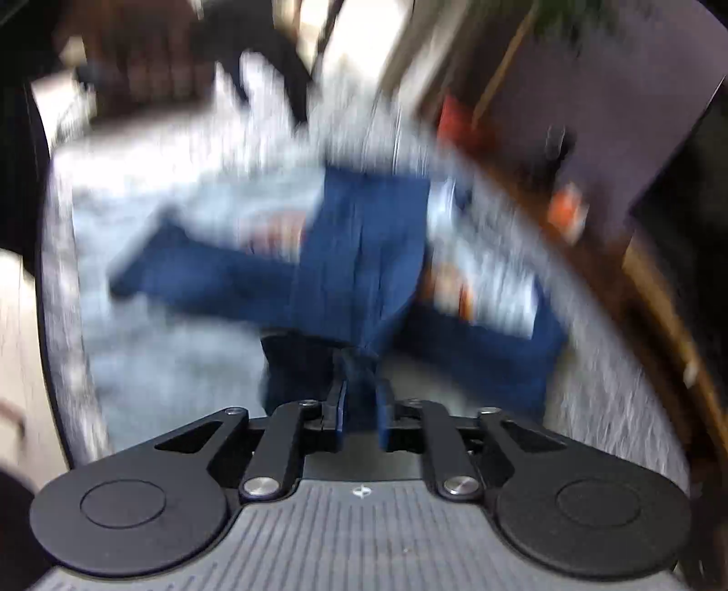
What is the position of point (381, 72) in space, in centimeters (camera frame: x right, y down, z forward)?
(8.1, -89.9, 105.6)

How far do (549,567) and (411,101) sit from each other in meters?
1.339

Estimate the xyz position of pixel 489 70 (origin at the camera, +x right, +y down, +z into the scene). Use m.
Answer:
(0.501, -0.926, 1.002)

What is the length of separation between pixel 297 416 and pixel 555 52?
4.874ft

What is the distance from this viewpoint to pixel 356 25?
939 millimetres

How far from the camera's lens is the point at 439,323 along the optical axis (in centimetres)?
28.2

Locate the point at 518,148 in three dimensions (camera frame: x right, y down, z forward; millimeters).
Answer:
(623, -630, 1123)

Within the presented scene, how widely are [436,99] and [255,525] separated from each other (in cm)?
133.0

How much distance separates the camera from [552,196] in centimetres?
96.6

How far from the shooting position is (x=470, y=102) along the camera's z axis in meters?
1.085

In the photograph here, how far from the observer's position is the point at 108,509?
0.134 feet

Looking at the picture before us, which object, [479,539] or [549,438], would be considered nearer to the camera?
[479,539]

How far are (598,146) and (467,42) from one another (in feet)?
2.037

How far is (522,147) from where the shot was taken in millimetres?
1141

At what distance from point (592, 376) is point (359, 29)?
4.335ft

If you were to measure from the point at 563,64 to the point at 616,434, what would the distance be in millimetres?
1311

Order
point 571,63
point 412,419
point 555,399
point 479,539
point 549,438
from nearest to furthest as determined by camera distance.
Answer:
1. point 479,539
2. point 549,438
3. point 412,419
4. point 555,399
5. point 571,63

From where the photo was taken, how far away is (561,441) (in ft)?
0.215

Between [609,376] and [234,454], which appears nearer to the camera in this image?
[234,454]

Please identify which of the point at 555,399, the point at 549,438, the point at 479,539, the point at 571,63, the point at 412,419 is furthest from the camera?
the point at 571,63

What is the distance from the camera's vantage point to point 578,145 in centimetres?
99.6

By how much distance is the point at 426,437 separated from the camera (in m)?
0.075

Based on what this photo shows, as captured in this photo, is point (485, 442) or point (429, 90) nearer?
point (485, 442)
